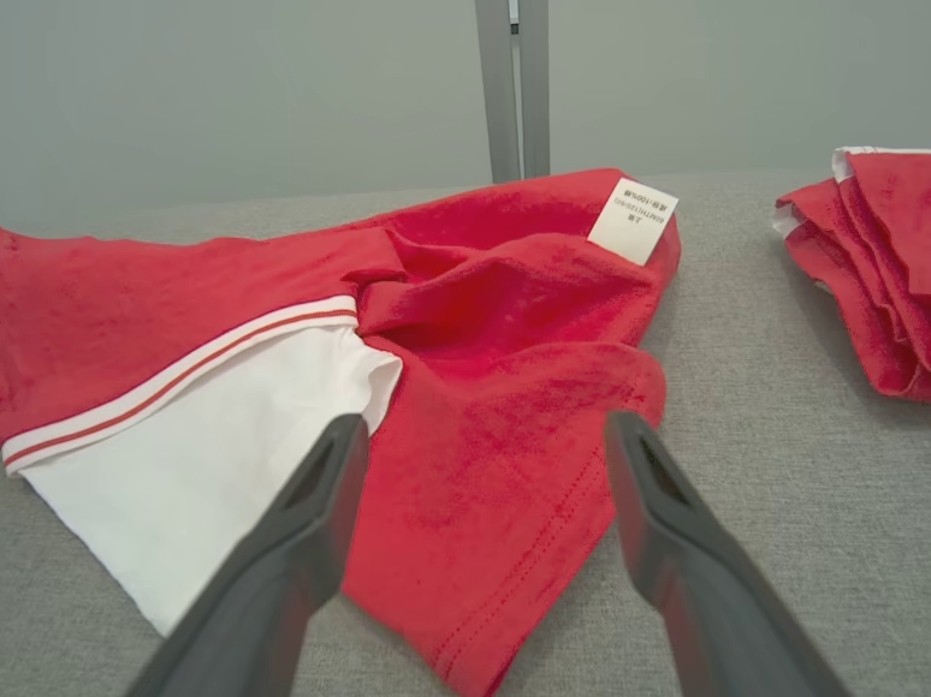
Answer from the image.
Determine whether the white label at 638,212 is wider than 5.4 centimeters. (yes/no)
No
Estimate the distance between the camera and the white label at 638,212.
24.0 centimeters
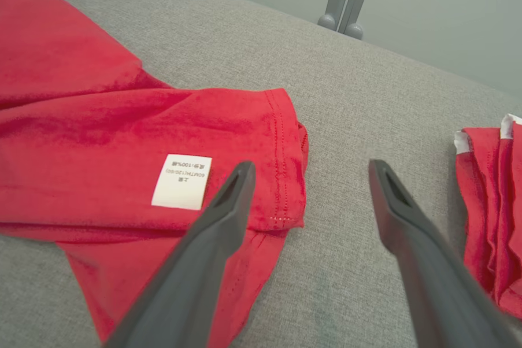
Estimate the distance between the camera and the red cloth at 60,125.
17.1 centimeters
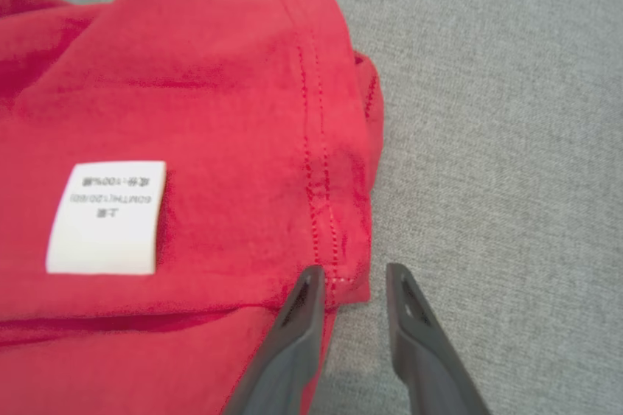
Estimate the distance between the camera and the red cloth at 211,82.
10.8 centimeters
